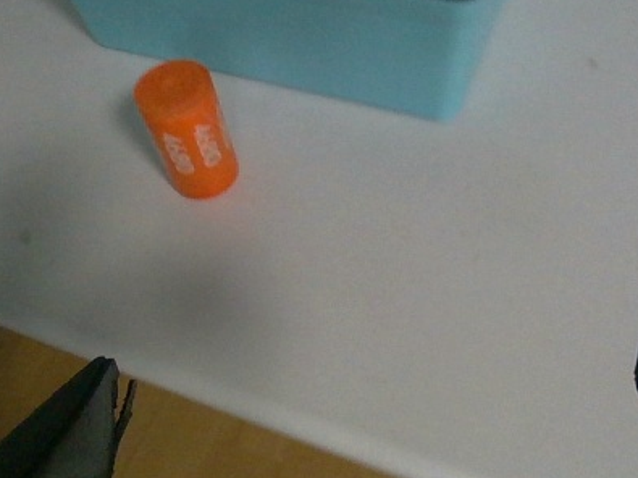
### Ignore everything else; how wide is the orange cylinder at pixel (176, 97) in cm? Round it. Write numbers in words.
Four centimetres

### Okay, and how long is the orange cylinder at pixel (176, 97) in cm? Round it. Write numbers in words.
Nine centimetres

### Quick one: depth of the orange cylinder at pixel (176, 97) in cm? Round it. Write numbers in words.
Thirty-six centimetres

